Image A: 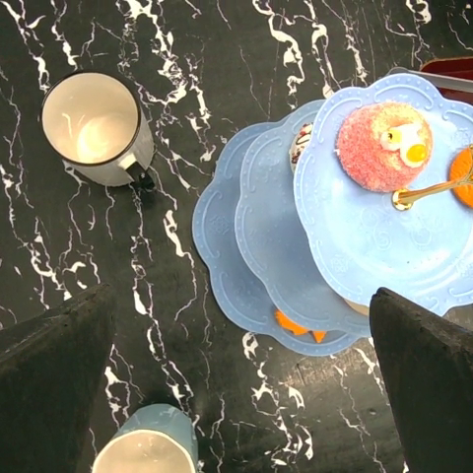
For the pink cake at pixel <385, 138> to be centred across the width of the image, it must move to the left.
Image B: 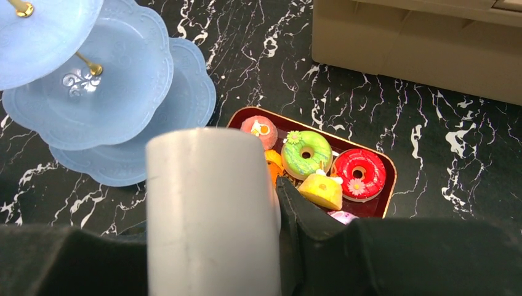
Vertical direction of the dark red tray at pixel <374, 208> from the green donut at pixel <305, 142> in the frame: down
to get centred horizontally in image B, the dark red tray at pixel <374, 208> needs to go left.
